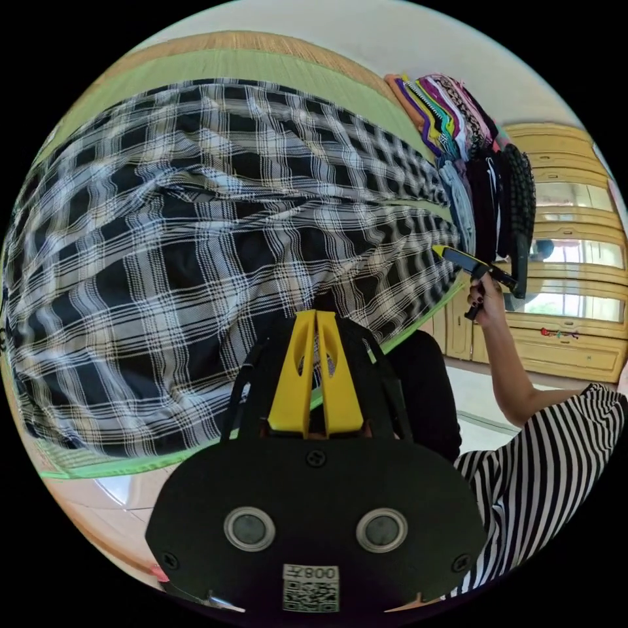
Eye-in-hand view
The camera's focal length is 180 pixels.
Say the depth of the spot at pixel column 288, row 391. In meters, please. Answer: around 0.073 meters
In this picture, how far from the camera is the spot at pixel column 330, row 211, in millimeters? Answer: around 153 millimeters
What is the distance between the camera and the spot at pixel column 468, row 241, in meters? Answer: around 0.370 meters
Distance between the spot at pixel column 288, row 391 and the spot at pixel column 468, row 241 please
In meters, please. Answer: around 0.568 meters
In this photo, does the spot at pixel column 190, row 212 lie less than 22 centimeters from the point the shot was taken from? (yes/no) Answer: yes
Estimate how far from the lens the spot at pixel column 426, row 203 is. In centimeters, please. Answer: around 26.8 centimeters
